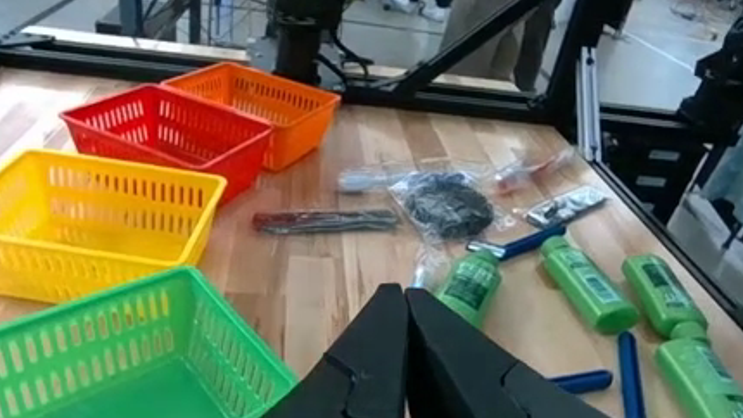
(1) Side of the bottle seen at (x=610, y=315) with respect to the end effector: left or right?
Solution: Right
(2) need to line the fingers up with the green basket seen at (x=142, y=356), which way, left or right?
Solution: Left
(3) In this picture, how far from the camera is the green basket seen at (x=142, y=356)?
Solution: About 32.3 cm
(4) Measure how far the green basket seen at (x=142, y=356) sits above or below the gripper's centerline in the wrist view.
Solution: 12.5 cm down
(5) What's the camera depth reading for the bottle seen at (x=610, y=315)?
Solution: About 41.0 cm
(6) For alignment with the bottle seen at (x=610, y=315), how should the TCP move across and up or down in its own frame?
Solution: 18.0 cm right / 14.6 cm down
